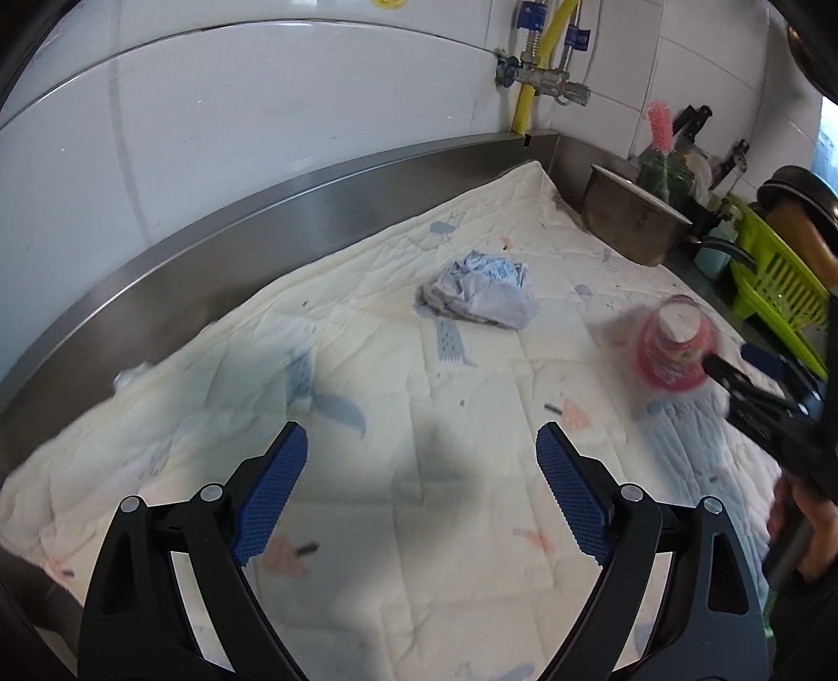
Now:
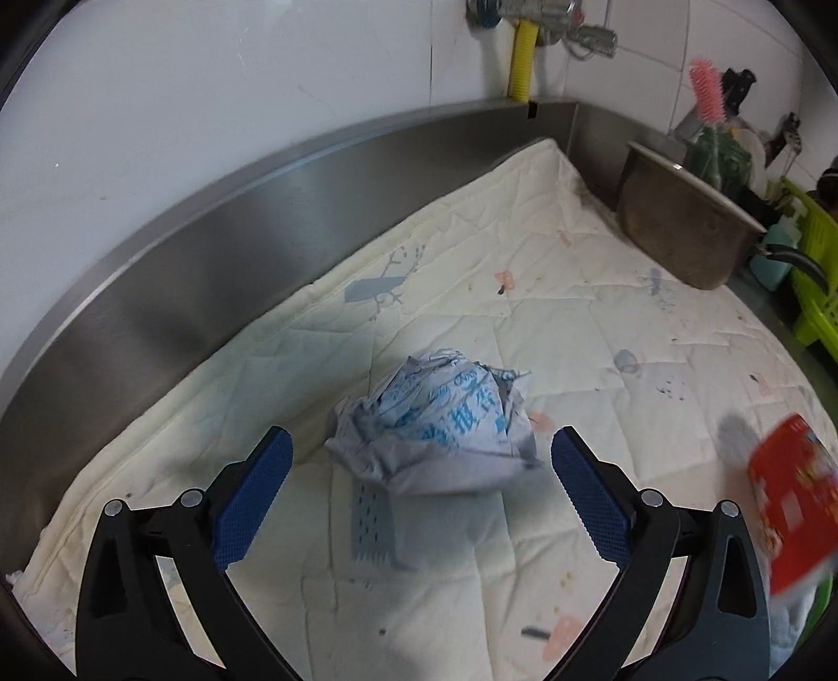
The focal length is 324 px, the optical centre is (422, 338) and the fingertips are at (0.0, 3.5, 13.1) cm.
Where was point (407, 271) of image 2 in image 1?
[456, 225]
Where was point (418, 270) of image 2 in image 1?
[460, 226]
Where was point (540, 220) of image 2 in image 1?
[527, 212]
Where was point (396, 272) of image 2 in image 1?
[453, 223]
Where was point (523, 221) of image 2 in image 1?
[516, 211]
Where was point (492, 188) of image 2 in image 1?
[500, 188]
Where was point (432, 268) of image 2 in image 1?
[467, 227]
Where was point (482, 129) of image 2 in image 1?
[492, 153]
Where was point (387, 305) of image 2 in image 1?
[443, 242]
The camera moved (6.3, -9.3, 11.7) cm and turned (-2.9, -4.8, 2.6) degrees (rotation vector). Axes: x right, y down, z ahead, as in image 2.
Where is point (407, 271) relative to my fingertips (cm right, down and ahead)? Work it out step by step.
Match in image 1: (456, 225)
Lens distortion: small
Corrected for the turn = (456, 225) rotated by (2.9, 4.8, -2.6) degrees = (479, 203)
Shift in x = 479 - 407 = 72 px
Pixels from centre = 479 - 422 = 57 px
Depth = (focal length · move right - pixels from centre · move ahead) / shift = (324 · 6.3 - 57 · 11.7) / 72 = (2041.2 - 666.9) / 72 = 1374.3 / 72 = 19.1 cm
Right of the camera = (x - centre x) · depth / focal length = (407 - 422) · 19.1 / 324 = -0.9 cm
Down from the camera = (y - centre y) · depth / focal length = (271 - 338) · 19.1 / 324 = -3.9 cm
From the fingertips = (right, down, depth) - fingertips = (-0.9, -3.9, 19.1) - (0.0, 3.5, 13.1) = (-0.9, -7.4, 6.0) cm
Between the fingers? no
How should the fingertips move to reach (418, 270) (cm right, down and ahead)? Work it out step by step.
Match in image 1: (460, 226)
Lens distortion: too large to triangulate
Estimated depth ≈ 19.4 cm
Right of the camera = (x - centre x) · depth / focal length = (418 - 422) · 19.4 / 324 = -0.2 cm
Down from the camera = (y - centre y) · depth / focal length = (270 - 338) · 19.4 / 324 = -4.1 cm
From the fingertips = (right, down, depth) - fingertips = (-0.2, -4.1, 19.4) - (0.0, 3.5, 13.1) = (-0.2, -7.6, 6.3) cm
Between the fingers? no
